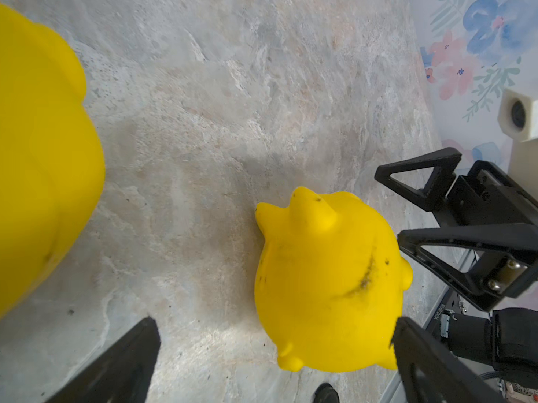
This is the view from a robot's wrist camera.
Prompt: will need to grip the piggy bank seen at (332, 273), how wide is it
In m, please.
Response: The real width of the piggy bank seen at (332, 273) is roughly 0.101m.

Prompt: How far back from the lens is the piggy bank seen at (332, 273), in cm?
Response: The camera is separated from the piggy bank seen at (332, 273) by 13.7cm.

